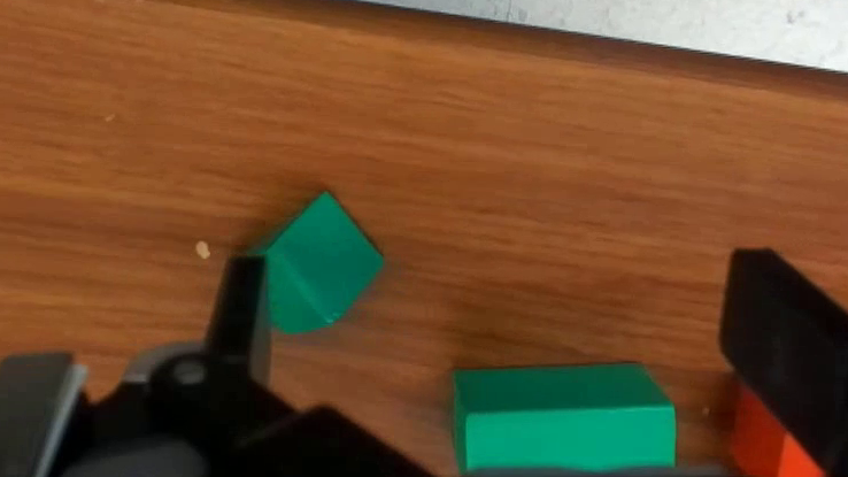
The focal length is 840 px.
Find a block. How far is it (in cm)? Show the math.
Location: (579, 415)
Edges: (454, 420), (675, 416)
Size in the image = sqrt((675 - 454)**2 + (420 - 416)**2) = 221 px
Real size ~ 6.3 cm
Distance from the camera = focal length * real size / size in the image = 840 * 6.3 / 221 = 23.9 cm
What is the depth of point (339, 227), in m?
0.250
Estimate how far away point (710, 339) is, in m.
0.265
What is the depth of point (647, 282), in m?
0.261
